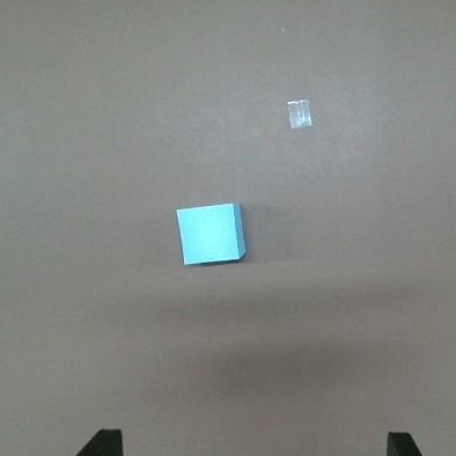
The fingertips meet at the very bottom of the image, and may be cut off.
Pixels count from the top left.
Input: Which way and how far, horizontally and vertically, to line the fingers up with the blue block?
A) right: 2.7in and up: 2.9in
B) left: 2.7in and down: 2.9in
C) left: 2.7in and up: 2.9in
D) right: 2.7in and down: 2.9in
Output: C
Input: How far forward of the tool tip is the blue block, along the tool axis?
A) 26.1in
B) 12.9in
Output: B
